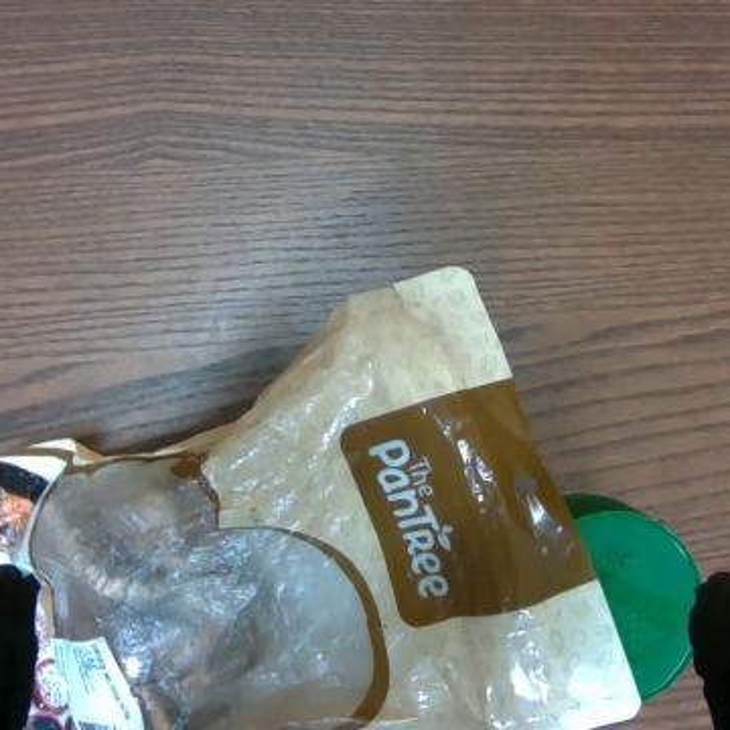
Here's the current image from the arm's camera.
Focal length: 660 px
For the green-lidded jar at 643,564, the width is 3.1 cm.
The longest visible dimension of the green-lidded jar at 643,564 is 5.8 cm.
